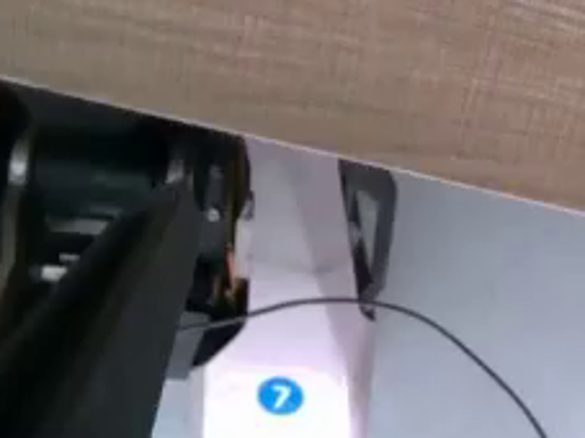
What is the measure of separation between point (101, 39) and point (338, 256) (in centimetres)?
65.6

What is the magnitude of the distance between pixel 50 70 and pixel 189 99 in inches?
1.72

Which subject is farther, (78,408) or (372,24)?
(372,24)

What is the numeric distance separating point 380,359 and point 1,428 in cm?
114.1

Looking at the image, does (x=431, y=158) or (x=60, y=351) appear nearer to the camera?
(x=60, y=351)

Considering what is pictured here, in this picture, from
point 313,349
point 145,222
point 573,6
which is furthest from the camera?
point 313,349

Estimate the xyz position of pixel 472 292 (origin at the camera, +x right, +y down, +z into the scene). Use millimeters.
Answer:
(252, 102, 1152)

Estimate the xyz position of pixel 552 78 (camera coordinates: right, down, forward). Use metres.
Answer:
(0.088, -0.048, 0.276)

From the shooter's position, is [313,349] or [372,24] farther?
[313,349]

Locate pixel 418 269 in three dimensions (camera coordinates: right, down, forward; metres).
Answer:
(0.175, 0.069, 1.147)

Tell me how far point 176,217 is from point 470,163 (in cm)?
18.9

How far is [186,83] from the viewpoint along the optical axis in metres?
0.29

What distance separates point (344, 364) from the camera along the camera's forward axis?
945 mm

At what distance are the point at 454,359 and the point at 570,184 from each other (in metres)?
0.94

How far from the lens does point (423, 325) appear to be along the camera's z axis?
1180mm

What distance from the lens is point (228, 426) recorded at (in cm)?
96.7

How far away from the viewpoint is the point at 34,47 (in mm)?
288

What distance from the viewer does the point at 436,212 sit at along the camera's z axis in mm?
1119

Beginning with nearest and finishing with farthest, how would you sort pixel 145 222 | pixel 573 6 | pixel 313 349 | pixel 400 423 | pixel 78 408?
pixel 78 408
pixel 145 222
pixel 573 6
pixel 313 349
pixel 400 423

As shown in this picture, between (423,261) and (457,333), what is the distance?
0.12 meters

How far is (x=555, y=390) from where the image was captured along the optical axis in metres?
1.19

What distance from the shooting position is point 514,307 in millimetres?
1153

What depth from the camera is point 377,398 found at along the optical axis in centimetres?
122.8
